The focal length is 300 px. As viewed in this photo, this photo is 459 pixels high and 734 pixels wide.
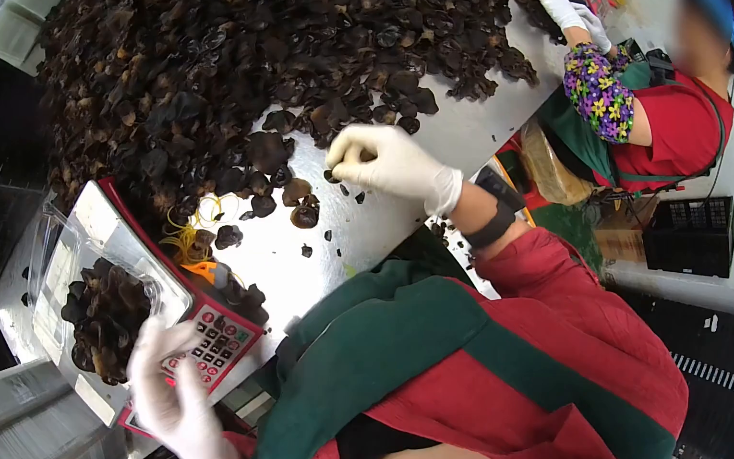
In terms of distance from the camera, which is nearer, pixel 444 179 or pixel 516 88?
pixel 444 179

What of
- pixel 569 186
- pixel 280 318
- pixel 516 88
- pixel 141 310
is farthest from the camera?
pixel 569 186

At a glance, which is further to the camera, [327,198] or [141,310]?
[327,198]

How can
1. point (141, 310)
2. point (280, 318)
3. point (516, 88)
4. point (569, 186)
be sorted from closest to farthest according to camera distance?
1. point (141, 310)
2. point (280, 318)
3. point (516, 88)
4. point (569, 186)

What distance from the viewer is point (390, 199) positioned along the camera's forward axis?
1.345 feet

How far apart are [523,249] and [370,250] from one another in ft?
0.67

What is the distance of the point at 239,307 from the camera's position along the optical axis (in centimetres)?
36.8

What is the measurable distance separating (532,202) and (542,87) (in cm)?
52.6

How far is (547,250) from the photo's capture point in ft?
0.96

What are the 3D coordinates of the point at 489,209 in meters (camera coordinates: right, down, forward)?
(0.133, -0.023, 0.301)

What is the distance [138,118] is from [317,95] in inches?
10.23

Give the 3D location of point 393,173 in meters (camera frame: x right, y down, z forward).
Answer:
(0.027, -0.056, 0.291)

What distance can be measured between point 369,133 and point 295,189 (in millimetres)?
134

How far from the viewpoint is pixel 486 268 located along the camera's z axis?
0.34 meters

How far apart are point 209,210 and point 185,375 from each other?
258mm

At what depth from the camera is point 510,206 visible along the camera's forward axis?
325 millimetres

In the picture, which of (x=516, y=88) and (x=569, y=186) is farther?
(x=569, y=186)

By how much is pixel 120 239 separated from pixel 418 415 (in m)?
0.34

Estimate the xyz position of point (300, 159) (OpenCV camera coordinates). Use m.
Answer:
(-0.090, -0.097, 0.392)

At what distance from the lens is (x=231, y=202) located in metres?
0.37

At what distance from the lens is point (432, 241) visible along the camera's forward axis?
0.52 meters

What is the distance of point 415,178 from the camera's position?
0.943ft

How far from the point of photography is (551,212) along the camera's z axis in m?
1.52
